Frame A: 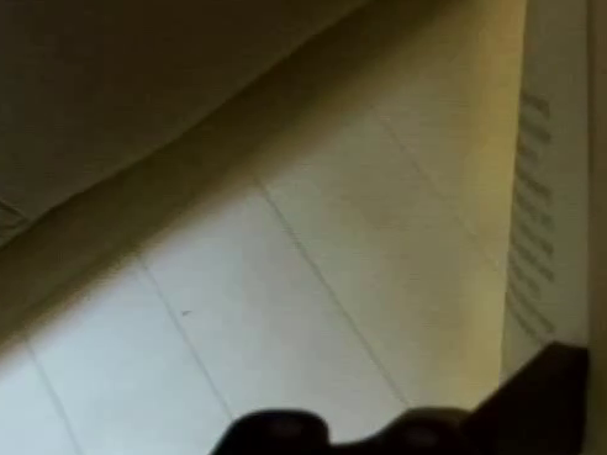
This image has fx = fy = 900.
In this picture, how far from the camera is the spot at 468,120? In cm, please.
50.8 cm.

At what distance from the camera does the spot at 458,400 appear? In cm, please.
13.4 cm.

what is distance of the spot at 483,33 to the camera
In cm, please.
52.3 cm.

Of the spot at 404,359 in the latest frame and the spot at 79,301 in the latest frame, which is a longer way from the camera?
The spot at 79,301 in the latest frame.

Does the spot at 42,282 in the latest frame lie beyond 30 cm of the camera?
Yes.

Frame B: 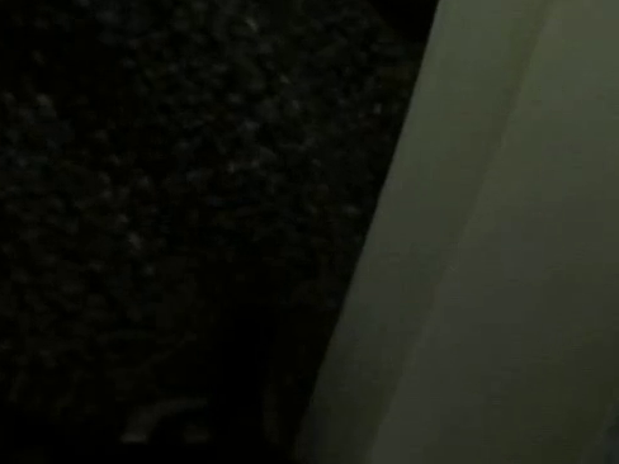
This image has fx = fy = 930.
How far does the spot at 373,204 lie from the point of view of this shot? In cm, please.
16.6 cm.

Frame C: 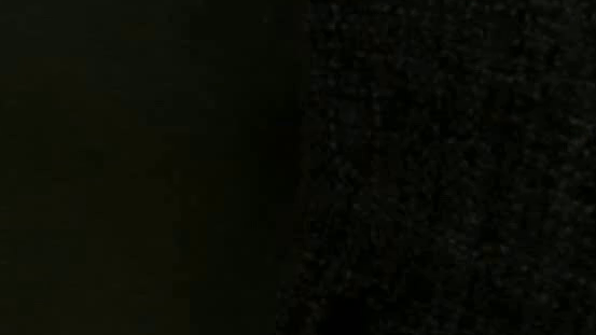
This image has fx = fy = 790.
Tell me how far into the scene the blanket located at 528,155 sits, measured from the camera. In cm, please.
20.2 cm.

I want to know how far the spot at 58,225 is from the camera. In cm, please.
28.9 cm.

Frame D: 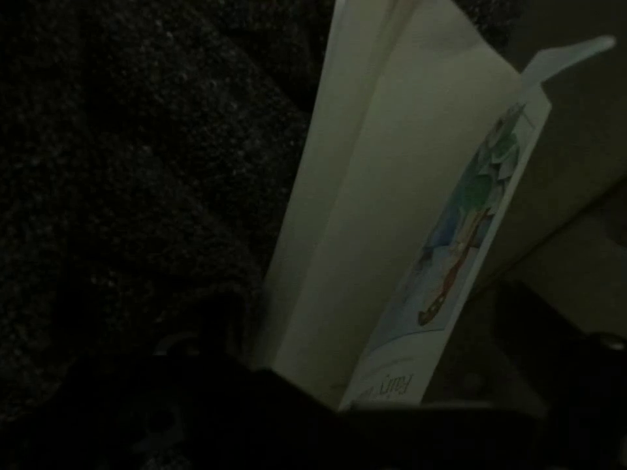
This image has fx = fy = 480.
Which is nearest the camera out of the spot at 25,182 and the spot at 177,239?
The spot at 25,182.

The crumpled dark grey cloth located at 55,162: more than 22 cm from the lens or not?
No.

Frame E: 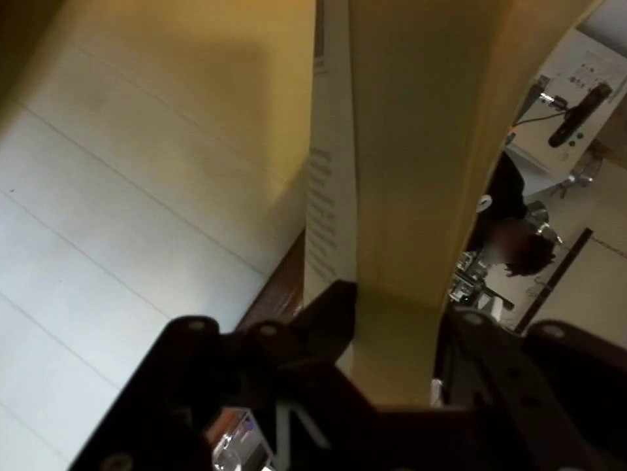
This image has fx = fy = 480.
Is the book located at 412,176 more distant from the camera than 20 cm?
No.

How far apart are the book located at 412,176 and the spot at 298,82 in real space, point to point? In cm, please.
32.1 cm.

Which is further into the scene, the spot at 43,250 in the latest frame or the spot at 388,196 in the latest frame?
The spot at 43,250 in the latest frame.

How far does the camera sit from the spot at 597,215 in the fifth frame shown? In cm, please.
269.4 cm.

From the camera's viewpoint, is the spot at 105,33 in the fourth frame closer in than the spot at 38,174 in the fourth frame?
No.

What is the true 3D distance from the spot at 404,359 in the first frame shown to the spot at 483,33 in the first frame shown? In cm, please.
19.6 cm.

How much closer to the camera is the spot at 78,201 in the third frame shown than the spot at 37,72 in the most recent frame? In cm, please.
17.7 cm.

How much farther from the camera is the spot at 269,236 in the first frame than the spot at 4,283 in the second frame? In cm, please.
37.9 cm.

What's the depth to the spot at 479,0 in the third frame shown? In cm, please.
20.1 cm.

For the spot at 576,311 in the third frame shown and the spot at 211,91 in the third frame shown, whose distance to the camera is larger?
The spot at 211,91 in the third frame shown.

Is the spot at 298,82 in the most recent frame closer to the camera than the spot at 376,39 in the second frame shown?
No.

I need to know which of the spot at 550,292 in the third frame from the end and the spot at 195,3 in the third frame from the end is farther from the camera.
The spot at 195,3 in the third frame from the end.

